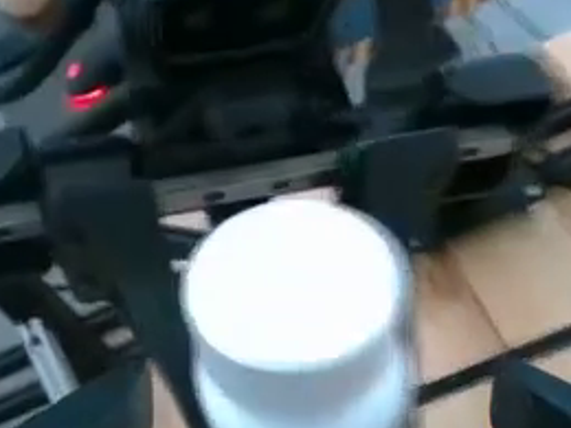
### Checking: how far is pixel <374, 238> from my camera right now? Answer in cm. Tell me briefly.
14.8 cm or so.

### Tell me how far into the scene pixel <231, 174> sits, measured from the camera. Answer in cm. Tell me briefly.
It's roughly 21.2 cm from the lens.

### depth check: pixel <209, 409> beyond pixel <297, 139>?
no

